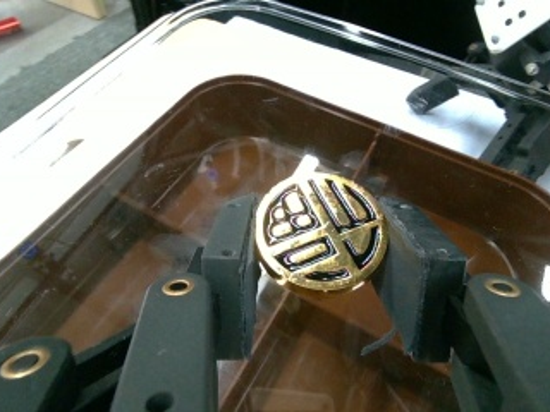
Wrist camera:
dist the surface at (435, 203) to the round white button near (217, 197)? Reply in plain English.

This photo doesn't show any round white button.

